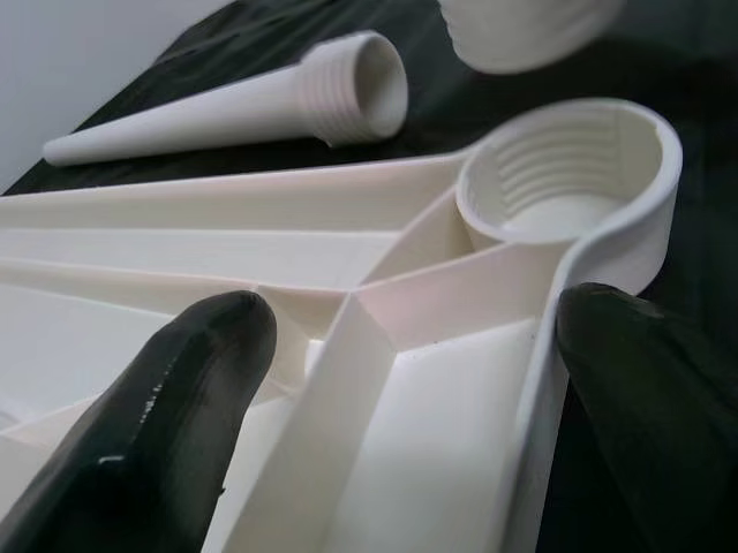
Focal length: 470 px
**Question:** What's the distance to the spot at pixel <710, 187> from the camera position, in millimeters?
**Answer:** Its depth is about 132 mm.

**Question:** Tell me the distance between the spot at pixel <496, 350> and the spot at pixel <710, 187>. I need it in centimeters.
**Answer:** Estimated: 8.0 cm.

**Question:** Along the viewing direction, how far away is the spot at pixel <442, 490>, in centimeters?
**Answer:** The camera is 11.0 cm from the spot at pixel <442, 490>.

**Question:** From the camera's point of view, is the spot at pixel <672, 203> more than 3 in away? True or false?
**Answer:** true

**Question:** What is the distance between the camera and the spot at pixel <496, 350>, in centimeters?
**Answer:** Close to 12.3 cm.

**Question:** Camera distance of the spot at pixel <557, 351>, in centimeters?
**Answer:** 10.0 cm from the camera.

